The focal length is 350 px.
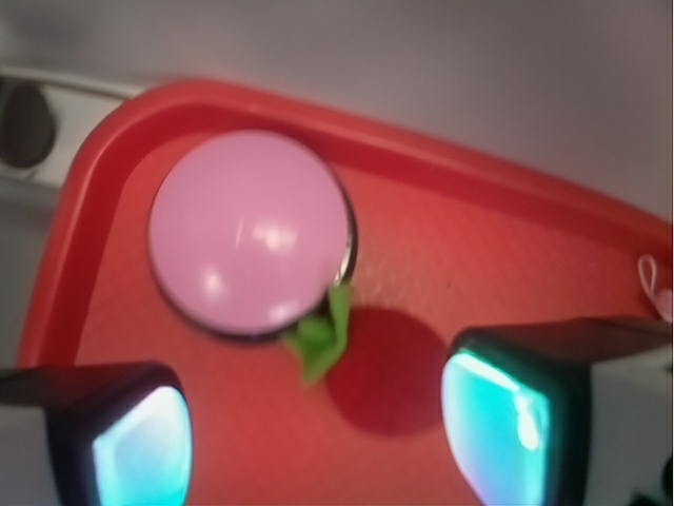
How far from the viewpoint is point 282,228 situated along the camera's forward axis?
0.398 feet

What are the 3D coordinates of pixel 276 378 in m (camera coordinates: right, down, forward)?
(-0.019, 0.052, 0.150)

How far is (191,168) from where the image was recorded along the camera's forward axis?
0.122 meters

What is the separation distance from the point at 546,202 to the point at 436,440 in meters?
0.121

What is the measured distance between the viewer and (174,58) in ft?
0.455

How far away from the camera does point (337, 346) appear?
0.383ft

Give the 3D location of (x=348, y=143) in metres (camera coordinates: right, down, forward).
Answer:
(0.012, -0.050, 0.152)

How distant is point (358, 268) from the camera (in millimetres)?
158

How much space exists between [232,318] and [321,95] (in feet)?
0.318

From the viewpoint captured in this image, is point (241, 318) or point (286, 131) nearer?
point (241, 318)

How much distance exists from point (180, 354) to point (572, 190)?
0.194 meters

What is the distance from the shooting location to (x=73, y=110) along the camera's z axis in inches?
6.21

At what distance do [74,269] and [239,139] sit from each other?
85mm

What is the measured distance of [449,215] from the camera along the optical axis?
6.48 inches

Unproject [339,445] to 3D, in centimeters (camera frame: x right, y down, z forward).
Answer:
(0.9, 8.2, 15.0)

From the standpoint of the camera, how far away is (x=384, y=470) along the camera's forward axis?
15.1 centimetres

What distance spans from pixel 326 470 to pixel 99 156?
0.163 meters

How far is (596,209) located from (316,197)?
13.9 centimetres

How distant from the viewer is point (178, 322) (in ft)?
0.486

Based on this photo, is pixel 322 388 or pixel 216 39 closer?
pixel 216 39
